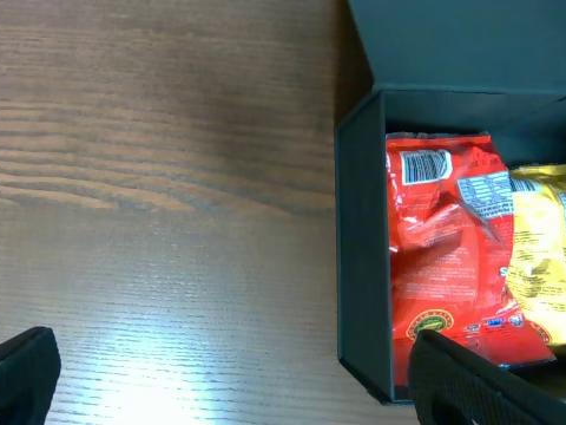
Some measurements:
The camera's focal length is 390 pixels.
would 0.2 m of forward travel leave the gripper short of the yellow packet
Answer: no
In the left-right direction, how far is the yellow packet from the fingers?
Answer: right by 0.218 m
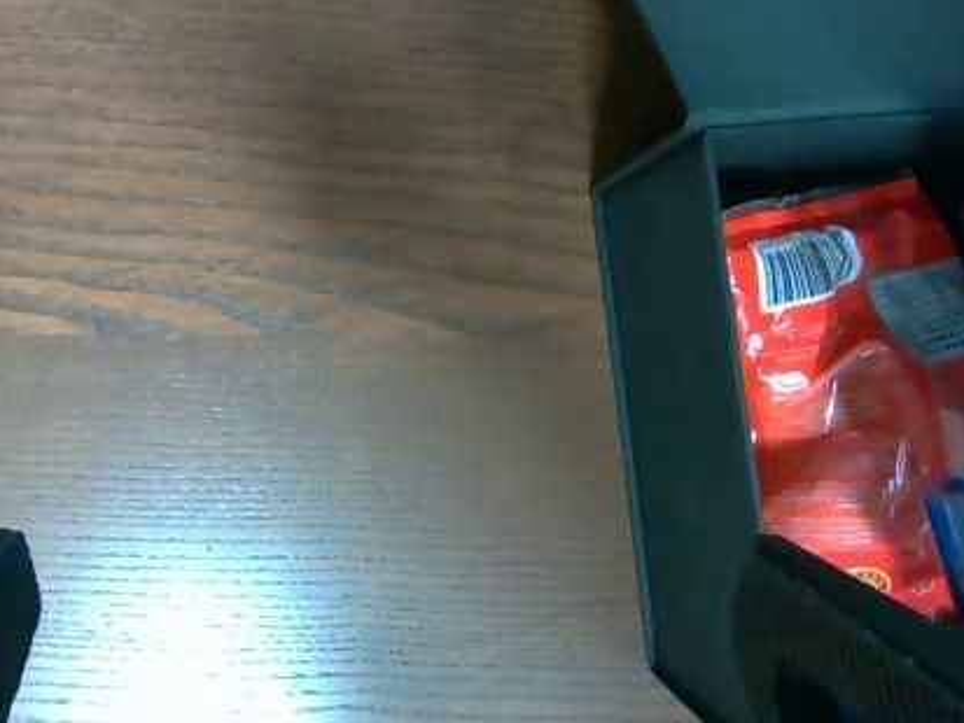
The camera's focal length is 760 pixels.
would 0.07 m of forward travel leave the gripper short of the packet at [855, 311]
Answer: yes
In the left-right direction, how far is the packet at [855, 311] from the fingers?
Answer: right by 0.146 m
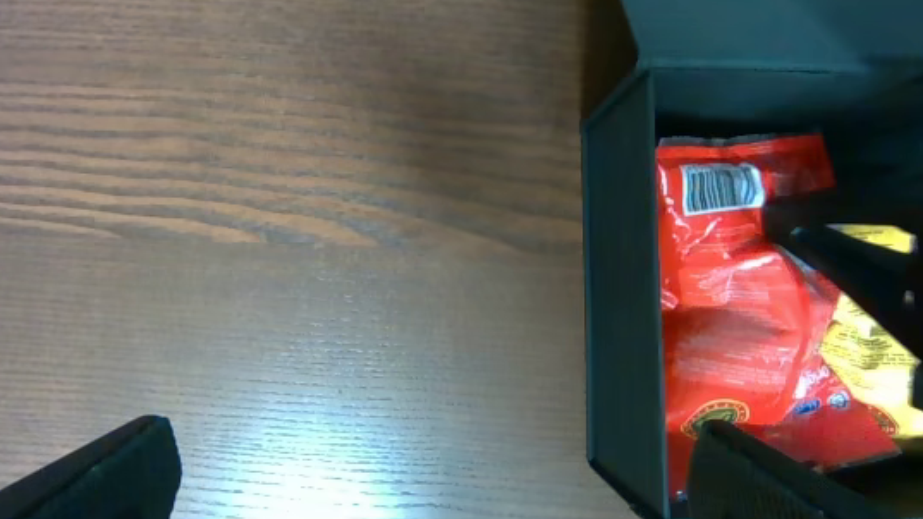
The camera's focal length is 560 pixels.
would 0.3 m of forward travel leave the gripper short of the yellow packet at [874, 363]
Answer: no
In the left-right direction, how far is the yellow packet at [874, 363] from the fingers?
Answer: right by 0.199 m
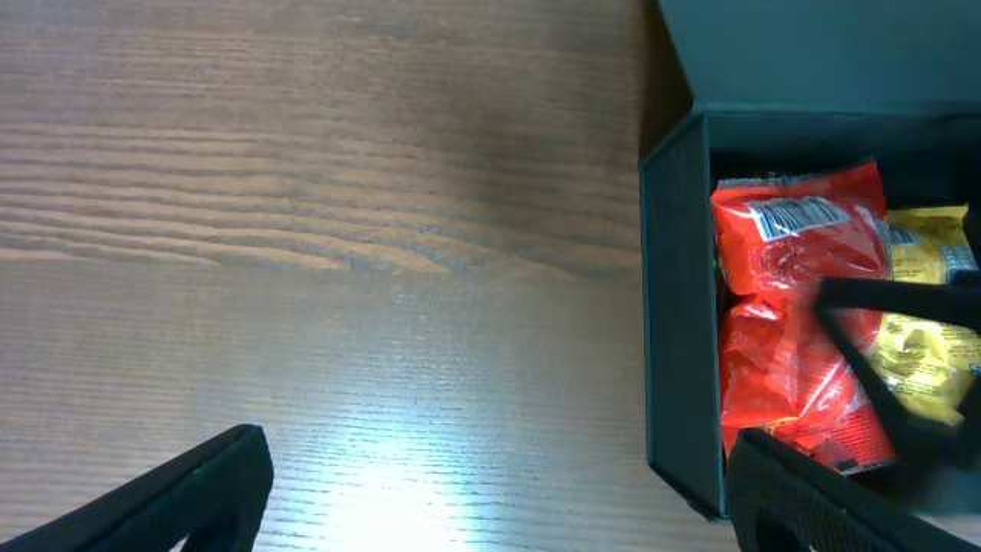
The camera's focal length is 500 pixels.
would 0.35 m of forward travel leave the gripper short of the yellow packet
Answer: no
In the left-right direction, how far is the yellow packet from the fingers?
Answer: right by 0.225 m
